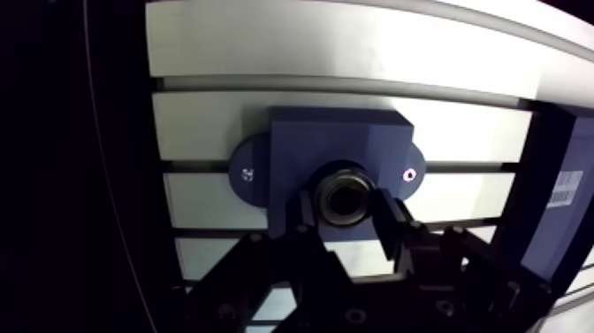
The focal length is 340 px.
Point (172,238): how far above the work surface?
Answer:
0.0 cm
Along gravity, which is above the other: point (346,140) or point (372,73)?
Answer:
Point (346,140)
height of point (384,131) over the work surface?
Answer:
2.4 cm
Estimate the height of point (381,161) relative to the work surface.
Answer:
2.5 cm
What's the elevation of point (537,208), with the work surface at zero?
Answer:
2.5 cm
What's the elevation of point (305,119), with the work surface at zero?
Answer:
2.1 cm
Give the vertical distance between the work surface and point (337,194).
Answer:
3.1 cm
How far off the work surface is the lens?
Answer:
17.8 cm
